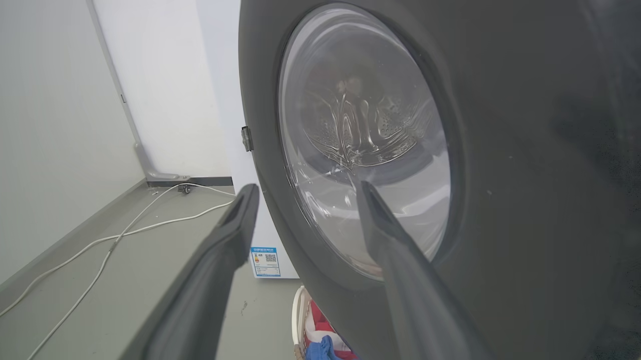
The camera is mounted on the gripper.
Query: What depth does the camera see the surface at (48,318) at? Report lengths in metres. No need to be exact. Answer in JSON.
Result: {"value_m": 0.63}
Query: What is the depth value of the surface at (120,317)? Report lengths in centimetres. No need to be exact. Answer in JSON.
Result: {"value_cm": 64}
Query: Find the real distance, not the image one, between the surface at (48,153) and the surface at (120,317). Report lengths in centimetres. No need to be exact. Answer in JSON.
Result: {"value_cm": 59}
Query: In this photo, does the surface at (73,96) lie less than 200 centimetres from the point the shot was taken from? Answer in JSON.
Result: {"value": true}
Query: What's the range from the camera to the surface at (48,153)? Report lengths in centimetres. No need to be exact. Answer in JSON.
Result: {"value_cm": 77}
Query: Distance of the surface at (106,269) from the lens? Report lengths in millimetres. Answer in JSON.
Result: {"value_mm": 792}
